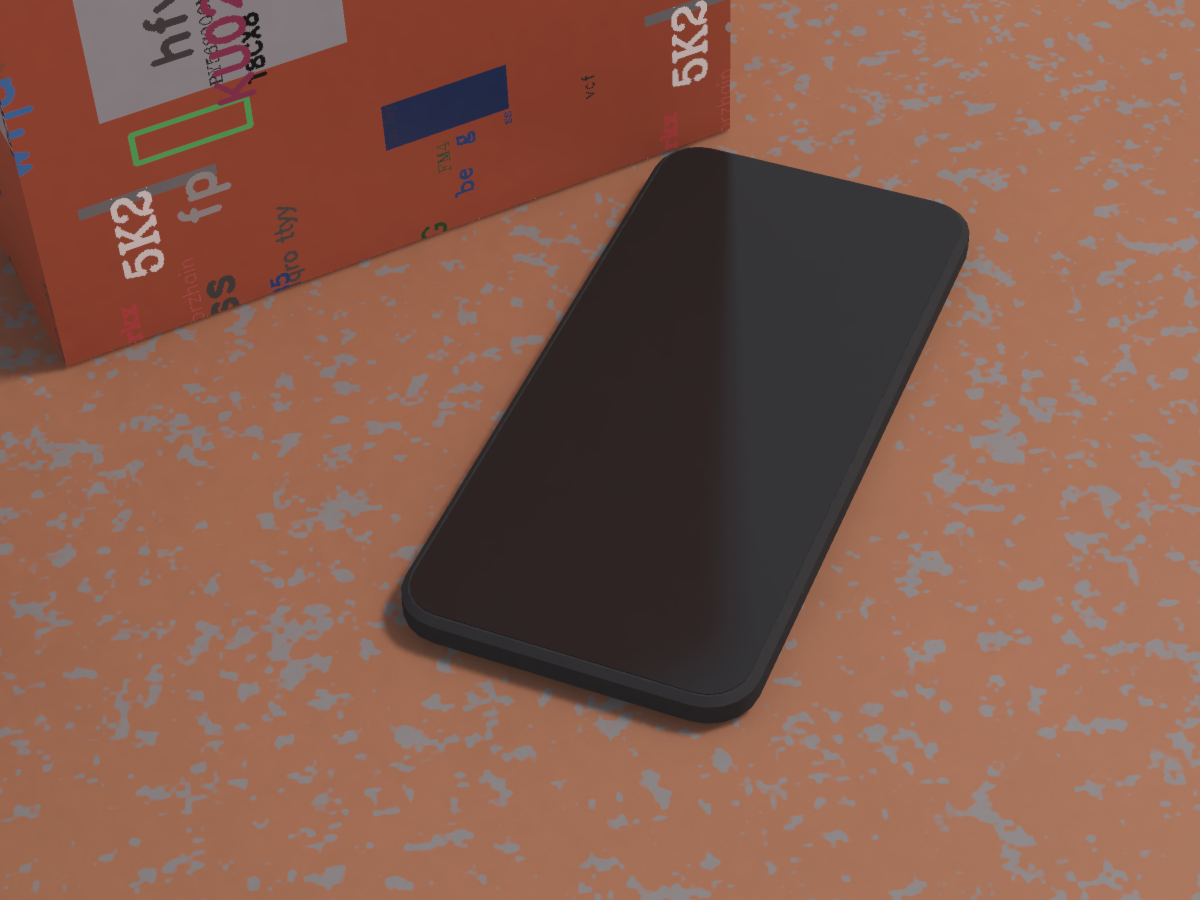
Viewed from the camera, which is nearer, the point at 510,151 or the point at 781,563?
the point at 781,563

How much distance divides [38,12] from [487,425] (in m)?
0.130

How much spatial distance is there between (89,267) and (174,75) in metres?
0.050

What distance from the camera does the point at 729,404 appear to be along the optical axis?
566 millimetres

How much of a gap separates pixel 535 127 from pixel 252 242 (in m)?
0.072

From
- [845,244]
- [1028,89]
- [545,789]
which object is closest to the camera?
[545,789]

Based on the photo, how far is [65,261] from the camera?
57.2cm

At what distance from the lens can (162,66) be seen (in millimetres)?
551

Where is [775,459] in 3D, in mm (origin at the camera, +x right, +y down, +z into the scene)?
(37, 2, 555)

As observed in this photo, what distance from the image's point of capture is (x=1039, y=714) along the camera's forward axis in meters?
0.516

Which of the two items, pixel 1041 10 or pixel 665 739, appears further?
pixel 1041 10

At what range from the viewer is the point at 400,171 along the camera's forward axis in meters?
0.601

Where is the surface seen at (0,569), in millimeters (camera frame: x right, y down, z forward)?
(-126, 25, 551)

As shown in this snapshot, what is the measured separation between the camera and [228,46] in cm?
55.6

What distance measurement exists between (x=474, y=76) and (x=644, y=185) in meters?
0.052

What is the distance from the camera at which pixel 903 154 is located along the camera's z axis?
0.635 m

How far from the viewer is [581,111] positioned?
0.616m
